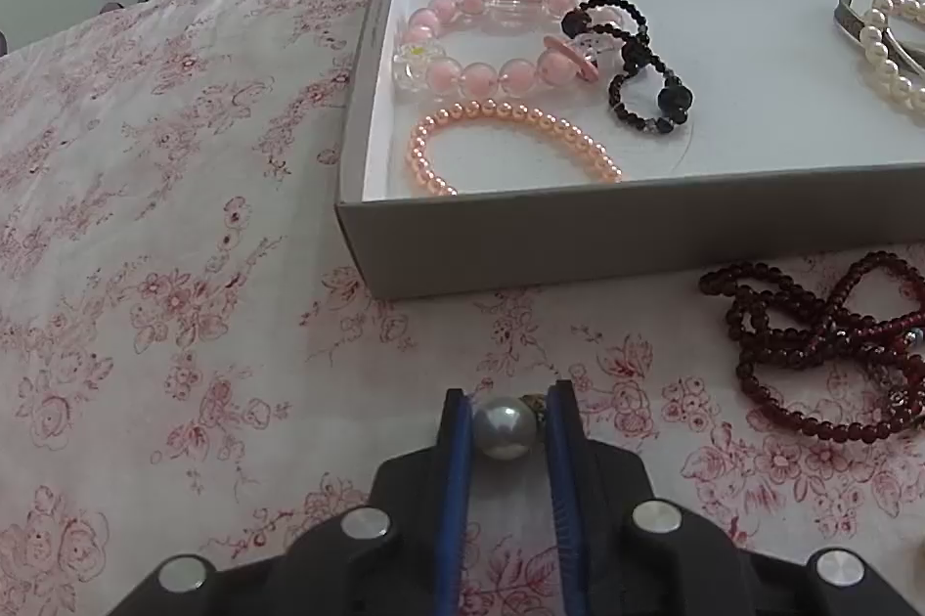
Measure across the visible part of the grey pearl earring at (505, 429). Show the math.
Real size ≈ 1.3 cm
Edge pixels: (505, 396), (505, 461)
Apparent size = 461 - 396 = 65 px
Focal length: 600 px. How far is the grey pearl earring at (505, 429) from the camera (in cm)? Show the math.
Depth = focal length × real size / apparent size = 600 × 1.3 / 65 = 12.0 cm
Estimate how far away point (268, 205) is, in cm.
17.6
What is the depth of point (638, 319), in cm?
14.2
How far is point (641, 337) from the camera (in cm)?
13.9
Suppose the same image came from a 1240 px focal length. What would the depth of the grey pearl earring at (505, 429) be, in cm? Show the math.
Depth = focal length × real size / apparent size = 1240 × 1.3 / 65 = 24.8 cm
